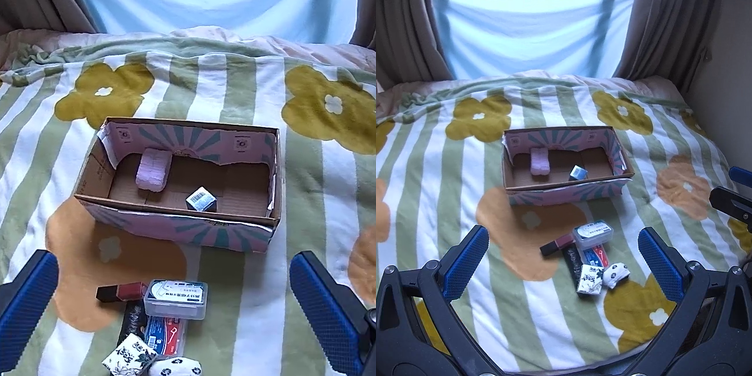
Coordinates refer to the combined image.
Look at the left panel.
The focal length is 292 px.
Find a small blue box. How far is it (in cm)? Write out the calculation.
Pixel: (200, 199)
Edge pixels: (186, 198), (216, 198)
Apparent size = 216 - 186 = 30 px
True size ~ 5.1 cm
Depth = focal length * true size / apparent size = 292 * 5.1 / 30 = 49.6 cm
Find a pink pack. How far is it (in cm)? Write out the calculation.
Pixel: (154, 169)
Edge pixels: (148, 190), (158, 149)
Apparent size = sqrt((158 - 148)**2 + (190 - 149)**2) = 42 px
True size ~ 8.0 cm
Depth = focal length * true size / apparent size = 292 * 8.0 / 42 = 55.6 cm
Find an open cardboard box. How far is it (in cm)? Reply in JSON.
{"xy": [185, 225], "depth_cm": 43.4}
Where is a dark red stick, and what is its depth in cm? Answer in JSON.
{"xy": [120, 292], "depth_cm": 40.9}
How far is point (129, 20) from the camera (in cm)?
106.9
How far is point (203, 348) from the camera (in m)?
0.364
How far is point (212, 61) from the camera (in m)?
0.702
